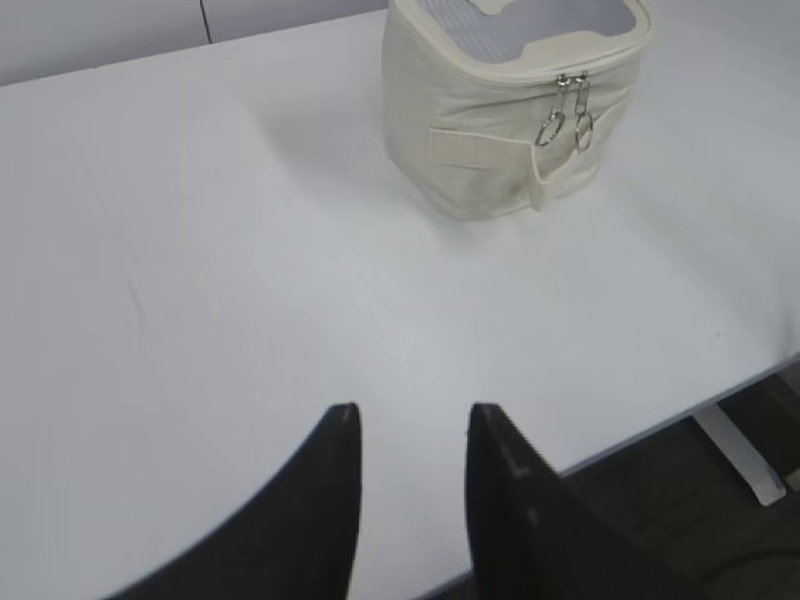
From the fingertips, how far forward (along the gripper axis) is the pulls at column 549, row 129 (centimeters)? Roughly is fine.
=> 36 cm
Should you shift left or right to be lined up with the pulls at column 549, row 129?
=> right
